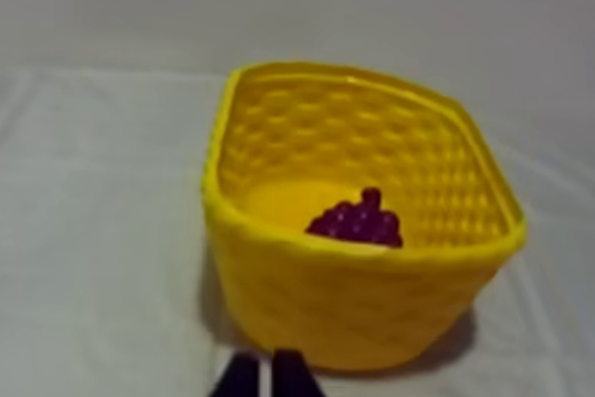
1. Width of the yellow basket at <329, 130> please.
16.3 cm.
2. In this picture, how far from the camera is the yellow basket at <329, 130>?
46.8 cm.
